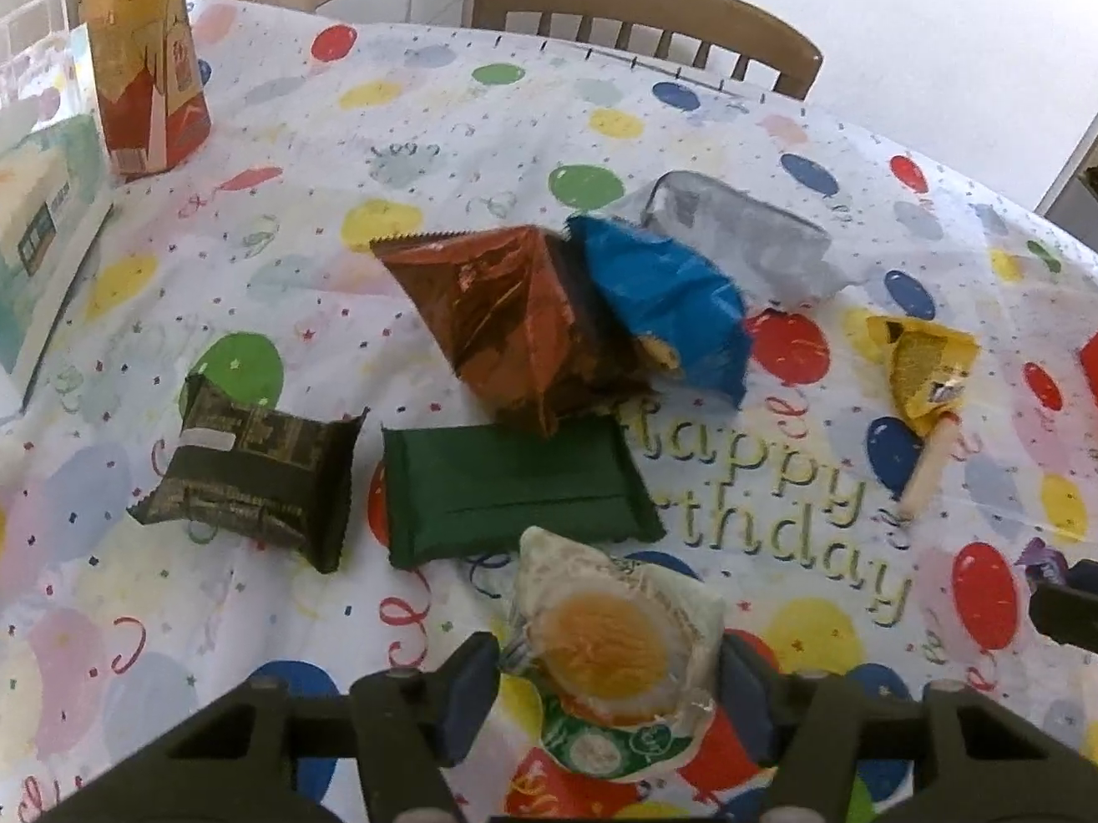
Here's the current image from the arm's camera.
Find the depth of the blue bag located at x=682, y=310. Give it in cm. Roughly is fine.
It's 21cm away.
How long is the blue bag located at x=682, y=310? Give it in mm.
Approximately 69mm.
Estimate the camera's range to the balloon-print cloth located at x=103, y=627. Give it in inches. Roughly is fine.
It's roughly 6in from the lens.
